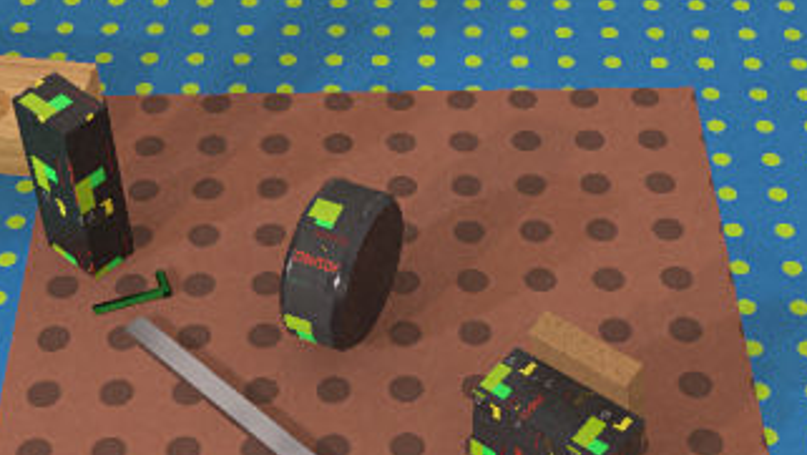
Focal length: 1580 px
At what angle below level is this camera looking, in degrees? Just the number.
46
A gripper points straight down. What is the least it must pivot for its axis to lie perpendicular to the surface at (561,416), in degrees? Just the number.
0
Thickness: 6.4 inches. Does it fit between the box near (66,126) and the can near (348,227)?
No
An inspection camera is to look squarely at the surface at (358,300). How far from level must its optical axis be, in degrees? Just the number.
0
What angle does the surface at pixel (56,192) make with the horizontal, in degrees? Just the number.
90
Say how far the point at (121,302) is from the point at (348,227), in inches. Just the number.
5.9
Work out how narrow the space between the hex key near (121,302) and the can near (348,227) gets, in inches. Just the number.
3.0
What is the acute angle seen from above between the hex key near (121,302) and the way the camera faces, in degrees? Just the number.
70
